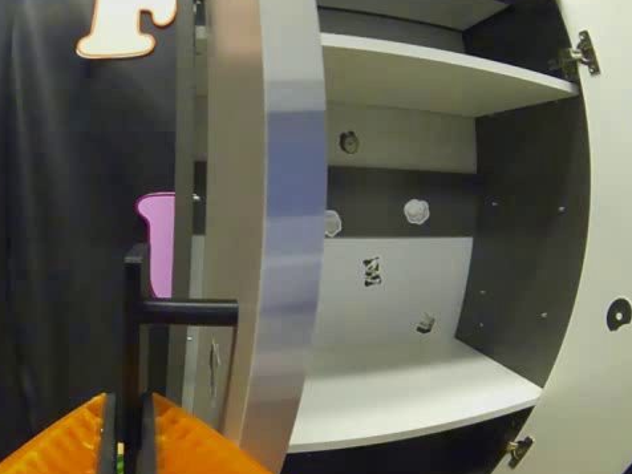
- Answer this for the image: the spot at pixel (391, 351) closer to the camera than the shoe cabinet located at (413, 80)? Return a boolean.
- false
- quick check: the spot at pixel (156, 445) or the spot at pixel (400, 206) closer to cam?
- the spot at pixel (156, 445)
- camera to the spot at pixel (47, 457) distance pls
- 8.0cm
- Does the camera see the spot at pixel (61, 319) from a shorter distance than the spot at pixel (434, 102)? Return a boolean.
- false
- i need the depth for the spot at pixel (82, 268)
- 80.4cm
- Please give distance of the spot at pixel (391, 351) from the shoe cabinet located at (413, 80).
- 48.0cm
